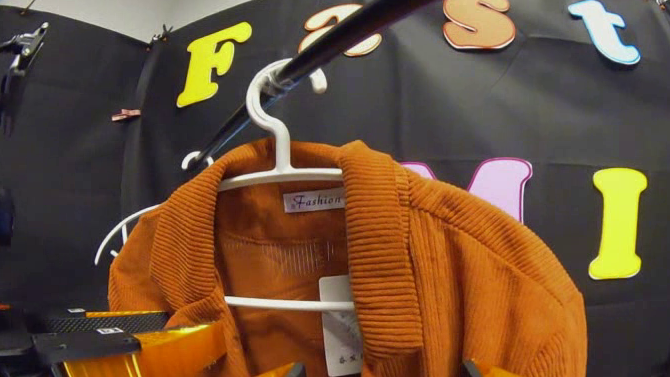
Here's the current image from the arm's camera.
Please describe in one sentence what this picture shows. A corduroy garment hangs from a dark rail in front of a black backdrop decorated with colourful letters, with parts of a gripper visible at the lower edge.
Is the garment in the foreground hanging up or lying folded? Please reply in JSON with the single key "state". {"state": "hanging"}
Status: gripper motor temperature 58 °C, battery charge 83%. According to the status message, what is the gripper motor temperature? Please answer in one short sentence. The gripper motor temperature is 58 °C.
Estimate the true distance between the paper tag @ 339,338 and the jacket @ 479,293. Approx. 0.107 meters.
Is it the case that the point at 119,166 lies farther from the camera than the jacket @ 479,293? Yes.
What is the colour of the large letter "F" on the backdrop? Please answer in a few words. Bright yellow
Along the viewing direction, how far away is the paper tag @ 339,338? Approx. 0.208 meters.
